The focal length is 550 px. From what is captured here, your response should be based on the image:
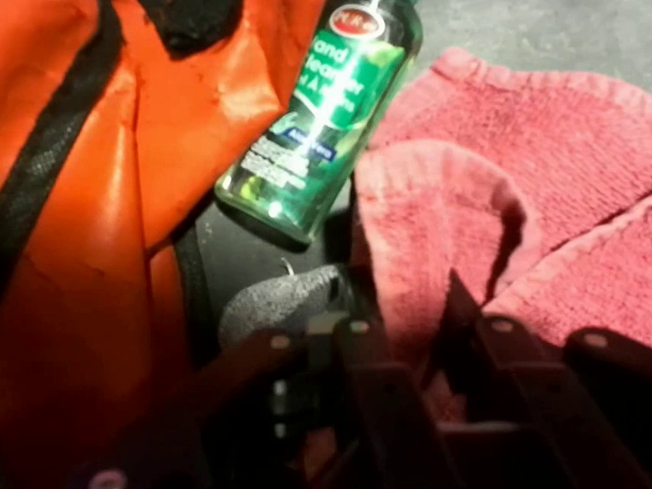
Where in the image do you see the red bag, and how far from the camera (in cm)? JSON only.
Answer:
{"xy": [78, 239], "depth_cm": 16.2}

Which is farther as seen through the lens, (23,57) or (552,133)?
(552,133)

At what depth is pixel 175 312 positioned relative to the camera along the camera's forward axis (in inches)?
7.51

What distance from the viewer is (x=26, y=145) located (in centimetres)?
15.6

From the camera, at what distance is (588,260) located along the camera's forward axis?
6.48 inches

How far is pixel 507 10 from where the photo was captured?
0.674 feet

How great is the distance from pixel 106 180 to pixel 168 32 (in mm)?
48

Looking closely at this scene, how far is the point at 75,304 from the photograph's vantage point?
0.526 feet

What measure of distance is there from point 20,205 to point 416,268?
11.6 centimetres

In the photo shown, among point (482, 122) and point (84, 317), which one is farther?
point (482, 122)

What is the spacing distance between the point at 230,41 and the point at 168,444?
12.3 cm

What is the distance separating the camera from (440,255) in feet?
0.509

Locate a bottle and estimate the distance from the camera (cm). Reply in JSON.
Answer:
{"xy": [328, 118], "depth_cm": 18.2}

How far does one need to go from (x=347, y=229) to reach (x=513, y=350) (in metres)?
0.095

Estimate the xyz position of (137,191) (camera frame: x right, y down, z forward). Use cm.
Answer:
(-5.9, -1.7, 17.1)

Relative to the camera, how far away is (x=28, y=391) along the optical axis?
0.156m

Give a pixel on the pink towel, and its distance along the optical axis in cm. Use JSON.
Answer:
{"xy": [577, 156], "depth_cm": 16.9}

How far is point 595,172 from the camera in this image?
0.168 m

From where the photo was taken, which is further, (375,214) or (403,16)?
(403,16)

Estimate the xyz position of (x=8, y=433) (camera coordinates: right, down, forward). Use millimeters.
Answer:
(-91, 54, 155)
